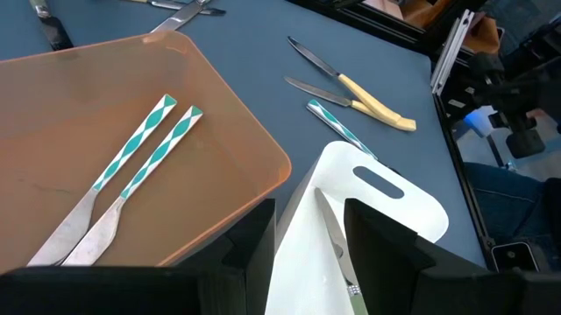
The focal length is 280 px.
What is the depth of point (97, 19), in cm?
33.1
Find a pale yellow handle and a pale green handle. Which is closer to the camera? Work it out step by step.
Pale yellow handle: pixel (406, 123), depth ~ 43.2 cm
Pale green handle: pixel (166, 104), depth ~ 29.5 cm
Depths: 29.5 < 43.2
Answer: pale green handle
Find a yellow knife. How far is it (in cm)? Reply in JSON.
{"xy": [380, 112], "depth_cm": 41.9}
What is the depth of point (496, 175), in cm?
60.2
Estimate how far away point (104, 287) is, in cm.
3.6
